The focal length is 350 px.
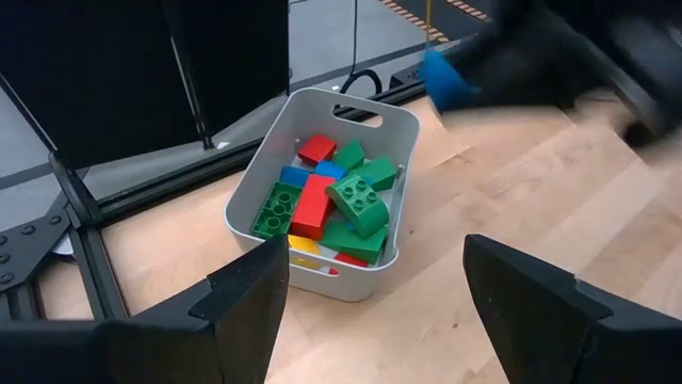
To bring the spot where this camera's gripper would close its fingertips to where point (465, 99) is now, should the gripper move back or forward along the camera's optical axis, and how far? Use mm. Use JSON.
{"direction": "forward", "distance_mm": 112}

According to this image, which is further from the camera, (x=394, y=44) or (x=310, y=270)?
(x=394, y=44)

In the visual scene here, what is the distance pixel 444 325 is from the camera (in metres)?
0.309

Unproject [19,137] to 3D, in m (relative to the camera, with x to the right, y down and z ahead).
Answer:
(-1.438, -0.259, 1.516)

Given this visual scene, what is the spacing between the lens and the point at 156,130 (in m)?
1.441

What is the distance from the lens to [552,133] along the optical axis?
496 mm

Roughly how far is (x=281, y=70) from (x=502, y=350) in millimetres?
1816

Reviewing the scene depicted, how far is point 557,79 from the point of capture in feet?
0.624

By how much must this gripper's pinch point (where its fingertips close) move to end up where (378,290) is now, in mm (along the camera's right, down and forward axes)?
(23, 70, 215)

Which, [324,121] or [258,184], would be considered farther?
[324,121]

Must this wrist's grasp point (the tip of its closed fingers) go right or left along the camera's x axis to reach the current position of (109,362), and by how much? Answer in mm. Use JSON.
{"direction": "left", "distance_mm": 36}

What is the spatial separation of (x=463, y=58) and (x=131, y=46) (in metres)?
1.320

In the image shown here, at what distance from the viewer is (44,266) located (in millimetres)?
296

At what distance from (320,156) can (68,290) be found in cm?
26.6

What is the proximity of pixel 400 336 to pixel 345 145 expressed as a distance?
221 millimetres

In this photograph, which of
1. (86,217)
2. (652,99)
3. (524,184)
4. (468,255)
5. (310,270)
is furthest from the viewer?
(524,184)

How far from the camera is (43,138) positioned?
130.6 centimetres

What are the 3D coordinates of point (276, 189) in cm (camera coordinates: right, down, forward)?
(-7.0, -0.6, 36.2)

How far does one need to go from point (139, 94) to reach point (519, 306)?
1531 mm

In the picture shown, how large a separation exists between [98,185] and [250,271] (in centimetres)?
163.7

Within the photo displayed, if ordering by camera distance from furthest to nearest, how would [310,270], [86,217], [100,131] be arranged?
1. [100,131]
2. [86,217]
3. [310,270]

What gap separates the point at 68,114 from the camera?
1.277m

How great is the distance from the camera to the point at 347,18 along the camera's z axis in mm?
2508

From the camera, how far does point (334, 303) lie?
1.028 feet

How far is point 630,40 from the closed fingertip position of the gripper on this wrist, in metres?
0.147

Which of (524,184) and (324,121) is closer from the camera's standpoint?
(324,121)

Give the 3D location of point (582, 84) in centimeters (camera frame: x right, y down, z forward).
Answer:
(12.6, -5.8, 18.0)
